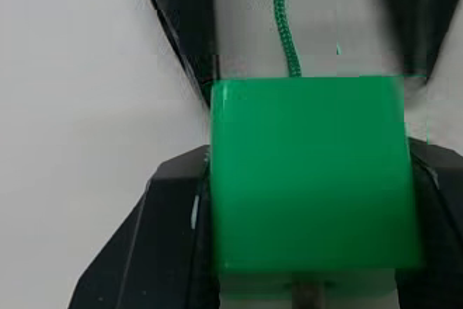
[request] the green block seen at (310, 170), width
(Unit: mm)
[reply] 28 millimetres.
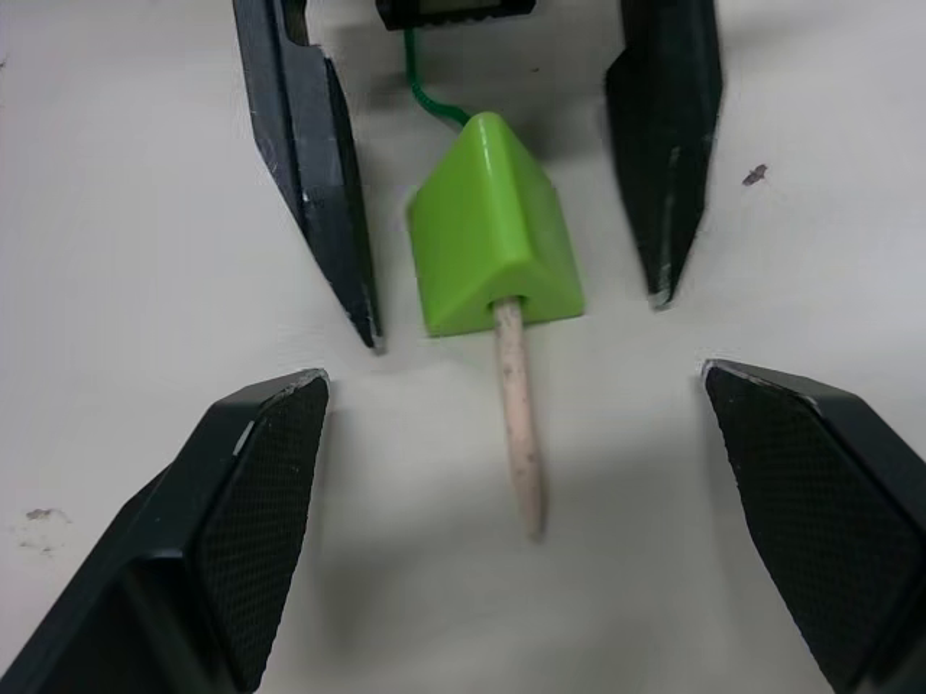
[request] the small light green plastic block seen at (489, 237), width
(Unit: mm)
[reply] 30 millimetres.
